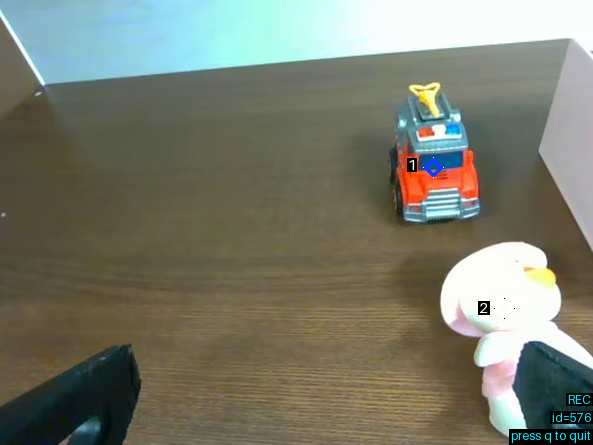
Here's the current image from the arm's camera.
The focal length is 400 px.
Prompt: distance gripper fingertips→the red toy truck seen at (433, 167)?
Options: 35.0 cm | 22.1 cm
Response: 22.1 cm

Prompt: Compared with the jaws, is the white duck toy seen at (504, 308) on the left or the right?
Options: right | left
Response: right

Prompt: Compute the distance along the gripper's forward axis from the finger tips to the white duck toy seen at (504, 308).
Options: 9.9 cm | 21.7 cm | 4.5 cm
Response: 9.9 cm

